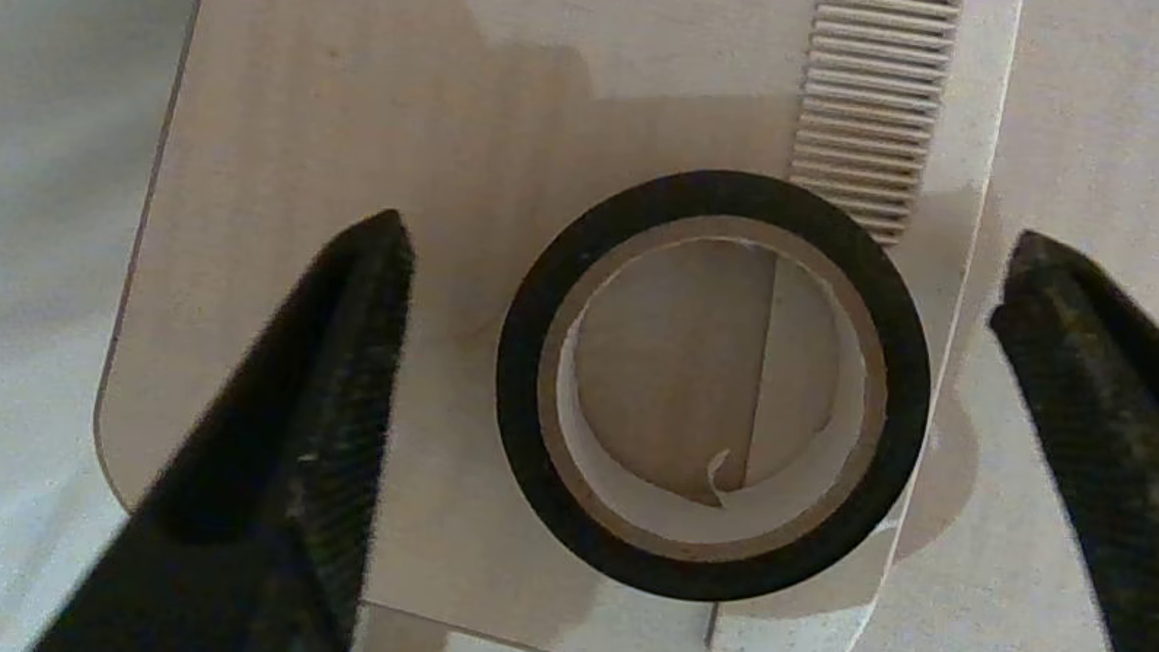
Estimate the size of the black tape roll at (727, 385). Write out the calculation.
True size ≈ 4.9 cm
Endpoints: (497, 385), (929, 385)
Size in the image = 929 - 497 = 432 px
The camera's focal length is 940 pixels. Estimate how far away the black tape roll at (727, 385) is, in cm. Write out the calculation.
Distance = focal length · true size / size in the image = 940 · 4.9 / 432 = 10.7 cm
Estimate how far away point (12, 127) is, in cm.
14.9
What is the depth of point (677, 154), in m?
0.133
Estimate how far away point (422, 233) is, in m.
0.134
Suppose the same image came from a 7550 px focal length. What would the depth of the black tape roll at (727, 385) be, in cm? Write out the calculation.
Distance = focal length · true size / size in the image = 7550 · 4.9 / 432 = 85.6 cm
